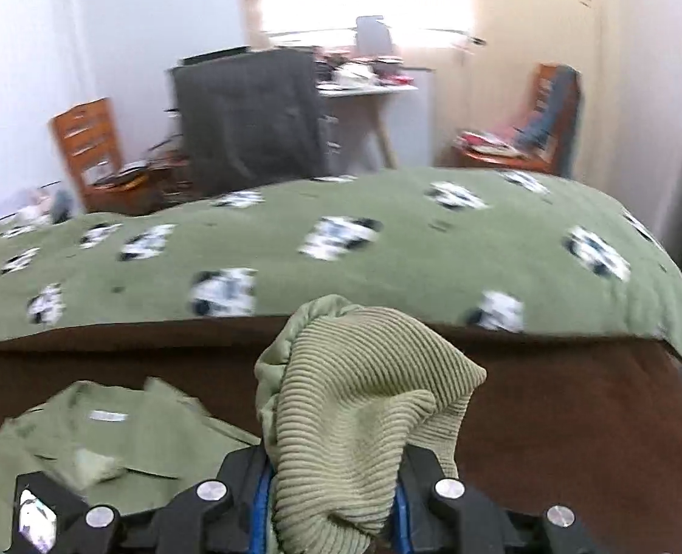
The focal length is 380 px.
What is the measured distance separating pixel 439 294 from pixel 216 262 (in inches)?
12.72

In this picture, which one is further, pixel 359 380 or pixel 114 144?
pixel 114 144

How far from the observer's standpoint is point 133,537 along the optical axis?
2.14 inches

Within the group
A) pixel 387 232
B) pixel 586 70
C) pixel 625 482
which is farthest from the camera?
pixel 586 70

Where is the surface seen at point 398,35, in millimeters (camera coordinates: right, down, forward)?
(275, -1159, 1492)

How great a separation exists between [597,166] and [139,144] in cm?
257.2

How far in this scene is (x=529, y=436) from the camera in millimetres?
396

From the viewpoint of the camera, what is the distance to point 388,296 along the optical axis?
48.3 centimetres

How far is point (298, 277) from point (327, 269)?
4.1 centimetres

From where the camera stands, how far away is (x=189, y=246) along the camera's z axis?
1.862 ft

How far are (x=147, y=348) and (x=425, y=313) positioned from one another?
430mm

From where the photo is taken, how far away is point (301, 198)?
0.653m

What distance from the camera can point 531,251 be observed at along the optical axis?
51.0 cm

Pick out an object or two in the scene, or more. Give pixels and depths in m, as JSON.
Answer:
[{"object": "desk", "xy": [366, 89], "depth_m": 1.282}]

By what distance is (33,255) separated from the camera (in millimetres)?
657

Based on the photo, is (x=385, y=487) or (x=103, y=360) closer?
(x=385, y=487)

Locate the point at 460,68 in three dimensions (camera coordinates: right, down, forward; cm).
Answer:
(57.9, -103.2, 155.6)

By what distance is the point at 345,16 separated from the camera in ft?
4.772
